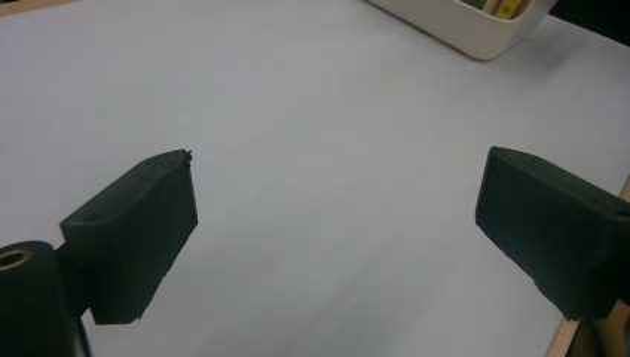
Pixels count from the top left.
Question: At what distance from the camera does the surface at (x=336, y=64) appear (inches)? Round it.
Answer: Around 13 in.

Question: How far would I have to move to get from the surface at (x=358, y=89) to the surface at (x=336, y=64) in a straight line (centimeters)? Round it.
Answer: Around 4 cm.

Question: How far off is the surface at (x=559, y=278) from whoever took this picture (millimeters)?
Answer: Around 69 mm.

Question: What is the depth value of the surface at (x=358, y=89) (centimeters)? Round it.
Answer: Around 31 cm.

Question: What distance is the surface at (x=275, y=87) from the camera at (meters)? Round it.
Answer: Around 0.30 m.

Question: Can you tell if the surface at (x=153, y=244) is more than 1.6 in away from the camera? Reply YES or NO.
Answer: YES.

